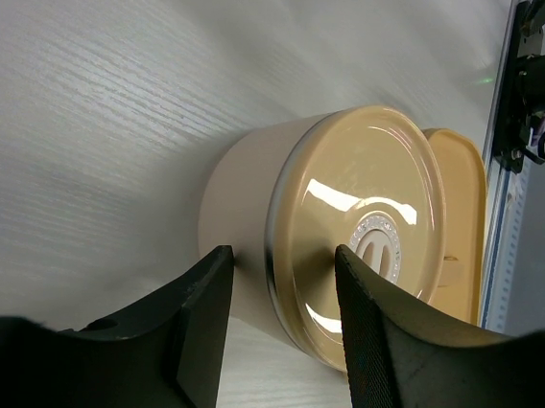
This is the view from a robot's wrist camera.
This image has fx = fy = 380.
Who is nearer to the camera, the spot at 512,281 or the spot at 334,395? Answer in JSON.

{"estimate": "spot at 334,395"}

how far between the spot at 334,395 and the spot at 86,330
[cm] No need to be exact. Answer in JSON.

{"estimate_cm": 22}

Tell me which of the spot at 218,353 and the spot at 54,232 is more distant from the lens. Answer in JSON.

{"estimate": "spot at 54,232"}

